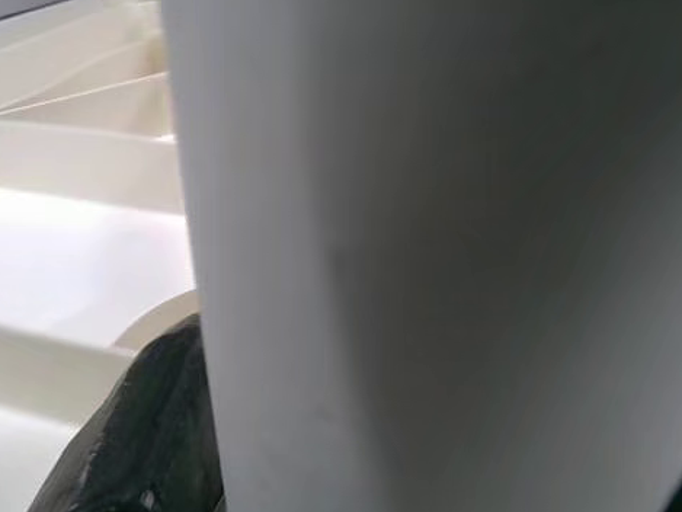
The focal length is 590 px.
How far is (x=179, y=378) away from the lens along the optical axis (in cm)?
6.5

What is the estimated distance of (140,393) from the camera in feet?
0.21

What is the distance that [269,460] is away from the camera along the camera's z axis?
6.0 cm

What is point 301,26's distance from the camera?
1.84 inches

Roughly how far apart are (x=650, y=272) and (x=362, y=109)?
30 mm

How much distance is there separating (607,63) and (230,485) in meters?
0.06

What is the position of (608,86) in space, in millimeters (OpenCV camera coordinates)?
(21, -13, 46)

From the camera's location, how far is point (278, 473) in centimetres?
6.0

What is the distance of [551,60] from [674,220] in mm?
19

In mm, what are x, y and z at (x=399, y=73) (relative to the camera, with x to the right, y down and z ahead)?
(4, -14, 46)

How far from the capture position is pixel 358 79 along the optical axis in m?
0.05

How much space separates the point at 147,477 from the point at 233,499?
0.037ft

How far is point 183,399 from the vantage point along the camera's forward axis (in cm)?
6.4

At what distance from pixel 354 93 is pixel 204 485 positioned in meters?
0.04

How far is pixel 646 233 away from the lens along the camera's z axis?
5.2cm

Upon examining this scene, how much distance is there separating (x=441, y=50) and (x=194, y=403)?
0.143ft

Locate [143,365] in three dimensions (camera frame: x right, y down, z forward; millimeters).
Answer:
(-23, 12, 66)

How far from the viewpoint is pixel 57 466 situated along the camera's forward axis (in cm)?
6.0
